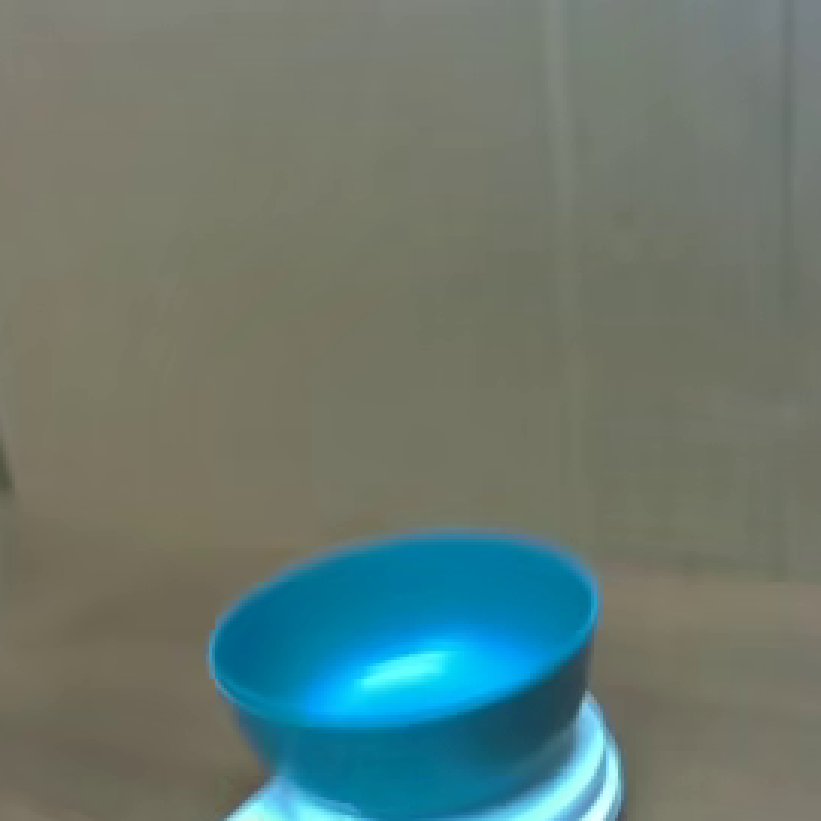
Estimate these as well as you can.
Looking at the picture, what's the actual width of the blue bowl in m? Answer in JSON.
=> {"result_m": 0.154}
